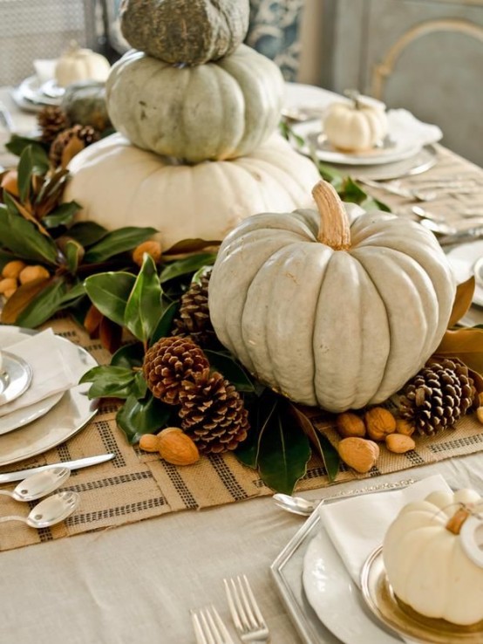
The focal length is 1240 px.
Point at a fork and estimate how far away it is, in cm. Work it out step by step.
Pixel: (246, 611)
Edge pixels: (232, 578), (259, 643)
Size in pixels = sqrt((259 - 232)^2 + (643 - 578)^2) = 70 px
Real size: about 6.1 cm
Distance from the camera = focal length * real size / size in pixels = 1240 * 6.1 / 70 = 108.1 cm
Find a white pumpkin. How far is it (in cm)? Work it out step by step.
Pixel: (186, 188)
Edge pixels: (65, 191), (318, 177)
Size in pixels = sqrt((318 - 65)^2 + (191 - 177)^2) = 253 px
Real size: about 34.7 cm
Distance from the camera = focal length * real size / size in pixels = 1240 * 34.7 / 253 = 170.1 cm
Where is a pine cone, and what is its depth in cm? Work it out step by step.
Pixel: (213, 413)
Edge pixels: (197, 375), (227, 448)
Size in pixels = sqrt((227 - 197)^2 + (448 - 375)^2) = 79 px
Real size: about 8.3 cm
Distance from the camera = focal length * real size / size in pixels = 1240 * 8.3 / 79 = 130.3 cm
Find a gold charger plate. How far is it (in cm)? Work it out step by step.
Pixel: (405, 613)
Edge pixels: (361, 579), (480, 643)
Size in pixels = sqrt((480 - 361)^2 + (643 - 579)^2) = 135 px
Real size: about 11.3 cm
Distance from the camera = focal length * real size / size in pixels = 1240 * 11.3 / 135 = 103.8 cm
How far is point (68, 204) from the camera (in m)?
1.743
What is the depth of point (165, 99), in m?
1.650
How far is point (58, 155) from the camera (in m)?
1.995
